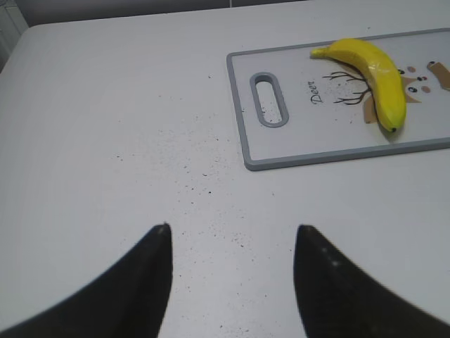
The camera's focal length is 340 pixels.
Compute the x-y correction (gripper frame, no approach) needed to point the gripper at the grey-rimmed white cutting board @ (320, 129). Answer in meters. right 0.113 meters, down 0.046 meters
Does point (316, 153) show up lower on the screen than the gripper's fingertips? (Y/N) N
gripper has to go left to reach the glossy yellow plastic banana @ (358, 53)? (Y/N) N
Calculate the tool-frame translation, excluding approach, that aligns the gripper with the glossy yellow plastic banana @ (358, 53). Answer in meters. right 0.177 meters, up 0.040 meters
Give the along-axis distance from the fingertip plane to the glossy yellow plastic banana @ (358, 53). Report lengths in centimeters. 40.0 centimeters
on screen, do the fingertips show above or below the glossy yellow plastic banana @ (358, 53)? below
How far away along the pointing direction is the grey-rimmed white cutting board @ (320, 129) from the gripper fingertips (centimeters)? 31.8 centimeters
